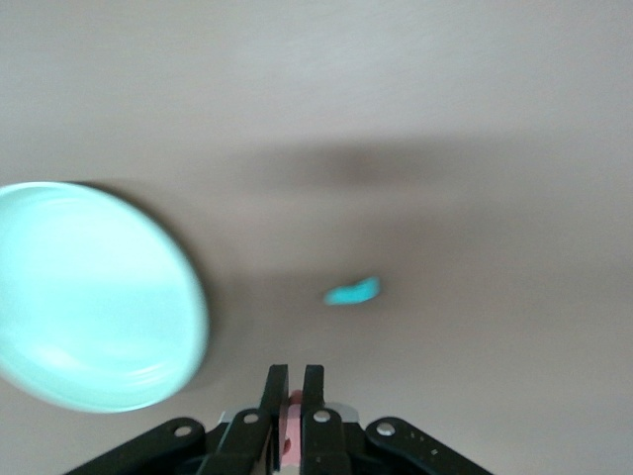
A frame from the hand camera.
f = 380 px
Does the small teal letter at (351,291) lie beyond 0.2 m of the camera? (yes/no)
Yes.
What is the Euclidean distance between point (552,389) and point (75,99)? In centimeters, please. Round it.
I get 42 cm.
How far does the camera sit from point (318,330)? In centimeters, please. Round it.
Its depth is about 31 cm.
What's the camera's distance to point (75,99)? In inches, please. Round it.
The depth is 10 in.
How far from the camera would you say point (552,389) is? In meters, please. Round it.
Its depth is about 0.31 m.
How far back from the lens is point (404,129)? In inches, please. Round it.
It's roughly 10 in from the lens.
